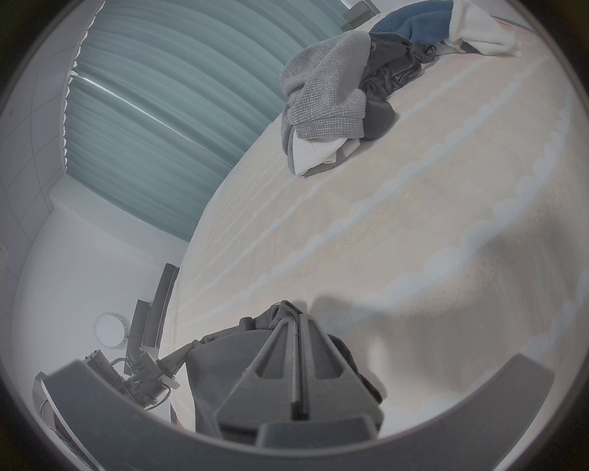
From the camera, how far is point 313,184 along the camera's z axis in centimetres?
21.0

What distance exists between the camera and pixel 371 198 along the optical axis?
13.3 centimetres

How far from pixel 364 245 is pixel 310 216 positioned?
0.082 m

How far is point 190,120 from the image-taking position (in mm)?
1049

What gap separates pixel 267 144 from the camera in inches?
23.27

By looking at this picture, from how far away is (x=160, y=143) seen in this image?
1145 mm

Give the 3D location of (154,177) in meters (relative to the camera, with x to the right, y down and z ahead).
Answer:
(-1.631, -0.674, 1.415)

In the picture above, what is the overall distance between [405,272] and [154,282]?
292.5 cm

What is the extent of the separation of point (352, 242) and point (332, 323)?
68mm

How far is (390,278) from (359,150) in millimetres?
154

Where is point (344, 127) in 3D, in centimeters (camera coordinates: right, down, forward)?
(5.0, -10.8, 13.6)

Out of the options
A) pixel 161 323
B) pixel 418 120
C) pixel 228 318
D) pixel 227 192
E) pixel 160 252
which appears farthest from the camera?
pixel 160 252

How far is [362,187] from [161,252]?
2.770 meters

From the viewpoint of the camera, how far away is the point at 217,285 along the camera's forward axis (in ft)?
1.027

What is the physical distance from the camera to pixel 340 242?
139 millimetres

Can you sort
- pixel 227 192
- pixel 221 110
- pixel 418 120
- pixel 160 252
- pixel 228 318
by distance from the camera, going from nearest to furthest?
1. pixel 418 120
2. pixel 228 318
3. pixel 227 192
4. pixel 221 110
5. pixel 160 252

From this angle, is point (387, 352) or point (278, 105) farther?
point (278, 105)

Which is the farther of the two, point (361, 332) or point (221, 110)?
point (221, 110)

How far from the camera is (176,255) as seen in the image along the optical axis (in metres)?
2.124

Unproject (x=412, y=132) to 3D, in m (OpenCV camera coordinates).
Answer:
(0.122, -0.107, 0.123)

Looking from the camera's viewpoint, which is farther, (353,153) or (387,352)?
(353,153)

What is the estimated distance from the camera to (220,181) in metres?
1.590

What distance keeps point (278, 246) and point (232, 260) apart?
0.150 metres
